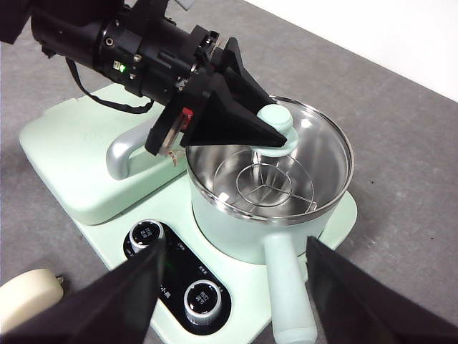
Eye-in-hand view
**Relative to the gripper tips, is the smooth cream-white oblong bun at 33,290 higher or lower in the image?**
Lower

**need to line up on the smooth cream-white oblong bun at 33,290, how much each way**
19.6cm left and 15.1cm down

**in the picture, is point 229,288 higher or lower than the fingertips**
Lower

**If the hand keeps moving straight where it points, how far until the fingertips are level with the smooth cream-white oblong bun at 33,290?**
Roughly 14.8cm

